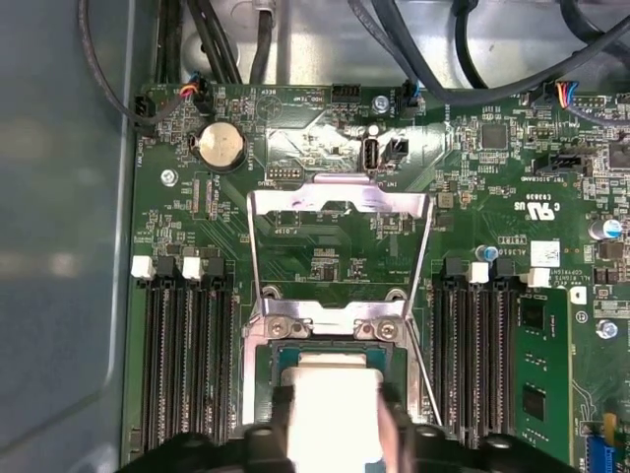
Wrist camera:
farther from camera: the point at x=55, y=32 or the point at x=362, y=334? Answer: the point at x=362, y=334
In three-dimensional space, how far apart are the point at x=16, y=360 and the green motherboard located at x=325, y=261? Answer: 11 centimeters
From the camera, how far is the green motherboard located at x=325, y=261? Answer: 17 centimeters
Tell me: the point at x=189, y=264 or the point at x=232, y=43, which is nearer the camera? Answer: the point at x=189, y=264
